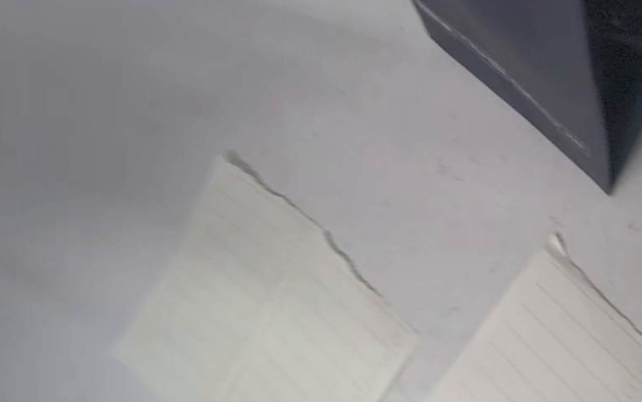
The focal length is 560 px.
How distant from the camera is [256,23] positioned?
33.3 centimetres

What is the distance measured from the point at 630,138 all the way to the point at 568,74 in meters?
0.077

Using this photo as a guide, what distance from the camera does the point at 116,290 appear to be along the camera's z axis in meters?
0.338

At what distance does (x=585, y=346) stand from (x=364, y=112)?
0.147m

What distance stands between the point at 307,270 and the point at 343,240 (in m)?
0.022

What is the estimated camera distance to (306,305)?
0.884 feet

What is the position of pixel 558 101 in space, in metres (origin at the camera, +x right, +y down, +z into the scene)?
(0.075, -0.031, 0.168)

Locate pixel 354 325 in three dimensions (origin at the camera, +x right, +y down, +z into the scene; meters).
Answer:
(0.016, 0.051, 0.252)

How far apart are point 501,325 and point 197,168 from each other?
183 mm

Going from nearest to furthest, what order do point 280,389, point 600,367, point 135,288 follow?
point 600,367 < point 280,389 < point 135,288

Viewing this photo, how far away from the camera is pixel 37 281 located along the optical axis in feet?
1.219

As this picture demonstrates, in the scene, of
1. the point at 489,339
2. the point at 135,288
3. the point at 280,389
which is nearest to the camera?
the point at 489,339

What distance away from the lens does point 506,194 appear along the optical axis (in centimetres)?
22.5

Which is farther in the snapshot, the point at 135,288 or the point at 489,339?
the point at 135,288

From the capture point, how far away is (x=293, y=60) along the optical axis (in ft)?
1.024

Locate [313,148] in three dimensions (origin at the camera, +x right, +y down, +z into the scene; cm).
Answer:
(-0.1, -2.3, 29.0)

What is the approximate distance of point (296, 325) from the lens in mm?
269

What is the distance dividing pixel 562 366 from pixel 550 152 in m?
0.082

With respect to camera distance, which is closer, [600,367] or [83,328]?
[600,367]

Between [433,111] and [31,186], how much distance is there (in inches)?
9.75

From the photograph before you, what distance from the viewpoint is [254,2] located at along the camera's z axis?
0.339 meters

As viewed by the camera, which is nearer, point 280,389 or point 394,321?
point 394,321

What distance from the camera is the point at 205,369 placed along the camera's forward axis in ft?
0.961
